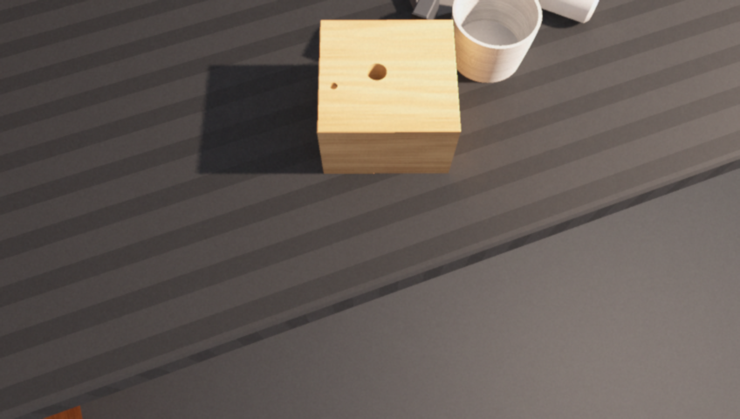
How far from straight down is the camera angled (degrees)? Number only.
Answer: 22
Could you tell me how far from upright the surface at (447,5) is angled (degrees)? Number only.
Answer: 90
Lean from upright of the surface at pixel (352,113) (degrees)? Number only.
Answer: 90
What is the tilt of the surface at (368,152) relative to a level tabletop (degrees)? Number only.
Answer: 90
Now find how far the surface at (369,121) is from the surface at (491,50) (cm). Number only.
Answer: 10
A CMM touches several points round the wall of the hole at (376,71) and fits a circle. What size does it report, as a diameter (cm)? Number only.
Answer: 1
